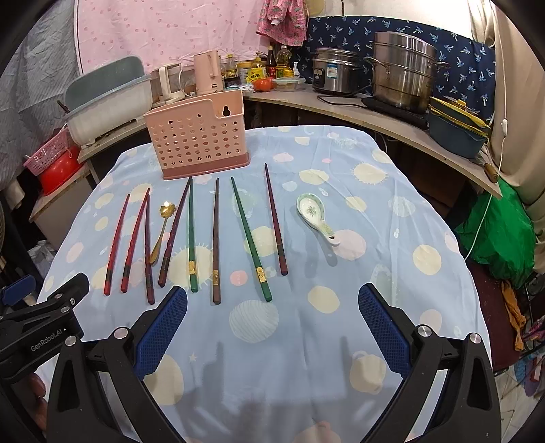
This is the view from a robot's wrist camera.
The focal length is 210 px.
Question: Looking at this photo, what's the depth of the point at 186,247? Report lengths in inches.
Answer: 10.3 in

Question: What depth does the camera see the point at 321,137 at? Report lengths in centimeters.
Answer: 46.6 cm

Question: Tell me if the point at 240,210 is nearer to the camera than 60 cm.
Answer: yes

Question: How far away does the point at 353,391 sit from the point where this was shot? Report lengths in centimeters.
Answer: 13.2 cm

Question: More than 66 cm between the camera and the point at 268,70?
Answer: yes

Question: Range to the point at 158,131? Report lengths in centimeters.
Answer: 32.0 cm

